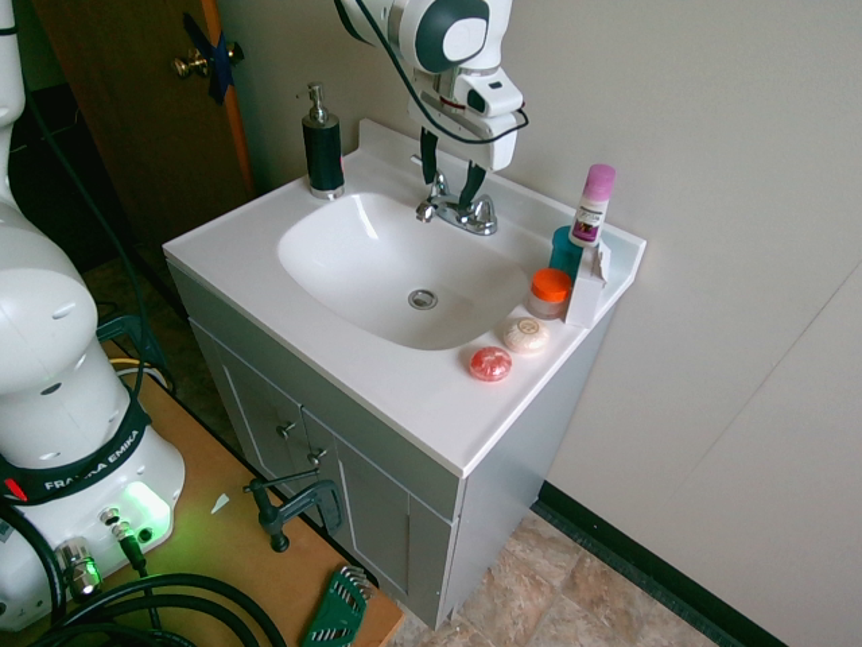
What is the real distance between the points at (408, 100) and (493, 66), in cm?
16.7
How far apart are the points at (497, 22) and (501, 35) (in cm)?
2.7
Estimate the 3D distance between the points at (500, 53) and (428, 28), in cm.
14.9
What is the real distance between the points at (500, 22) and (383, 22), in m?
0.15
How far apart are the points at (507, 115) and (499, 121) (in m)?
0.02
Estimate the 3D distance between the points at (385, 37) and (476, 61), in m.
0.12
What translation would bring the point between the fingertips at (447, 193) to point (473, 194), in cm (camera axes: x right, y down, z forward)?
3.8, 1.2, -4.2
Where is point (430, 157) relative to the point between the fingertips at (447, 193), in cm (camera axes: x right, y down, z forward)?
-2.8, -5.2, -2.0
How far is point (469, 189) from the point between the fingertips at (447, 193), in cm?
6.8
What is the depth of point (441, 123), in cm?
77.0
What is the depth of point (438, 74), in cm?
69.9
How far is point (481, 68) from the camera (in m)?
0.67
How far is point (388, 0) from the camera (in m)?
0.58
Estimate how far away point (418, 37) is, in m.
0.57
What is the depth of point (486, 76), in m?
0.68
